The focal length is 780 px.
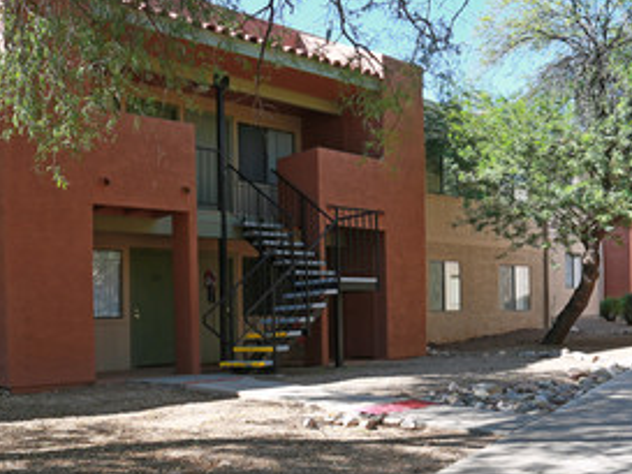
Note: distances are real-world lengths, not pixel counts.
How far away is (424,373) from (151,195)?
5140 millimetres

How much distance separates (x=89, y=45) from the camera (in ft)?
24.4

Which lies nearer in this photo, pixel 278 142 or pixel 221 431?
pixel 221 431

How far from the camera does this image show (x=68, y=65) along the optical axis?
7.68m

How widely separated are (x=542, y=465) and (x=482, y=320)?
16.5m

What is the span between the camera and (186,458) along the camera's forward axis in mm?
6205

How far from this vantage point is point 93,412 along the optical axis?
8.73 m

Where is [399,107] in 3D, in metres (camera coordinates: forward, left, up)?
(8.87, -0.90, 1.40)

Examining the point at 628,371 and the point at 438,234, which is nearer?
the point at 628,371

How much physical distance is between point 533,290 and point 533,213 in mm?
8765

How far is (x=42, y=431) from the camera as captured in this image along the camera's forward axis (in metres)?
7.46

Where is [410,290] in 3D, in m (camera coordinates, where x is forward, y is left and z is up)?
(16.50, -1.97, -1.15)

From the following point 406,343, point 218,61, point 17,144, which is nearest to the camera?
point 17,144

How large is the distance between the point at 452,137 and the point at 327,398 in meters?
9.65

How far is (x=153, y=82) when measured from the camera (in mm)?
14191

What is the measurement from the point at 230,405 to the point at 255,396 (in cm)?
69

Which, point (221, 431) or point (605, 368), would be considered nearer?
point (221, 431)

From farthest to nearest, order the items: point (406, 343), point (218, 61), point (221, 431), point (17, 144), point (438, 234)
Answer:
point (438, 234), point (406, 343), point (218, 61), point (17, 144), point (221, 431)

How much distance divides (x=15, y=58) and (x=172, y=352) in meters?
8.62

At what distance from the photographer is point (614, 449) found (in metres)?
6.29

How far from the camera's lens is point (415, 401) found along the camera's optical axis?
30.5ft

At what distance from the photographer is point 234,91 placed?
15150 millimetres

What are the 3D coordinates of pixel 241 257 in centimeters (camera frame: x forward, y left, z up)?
(1612, 154, -46)
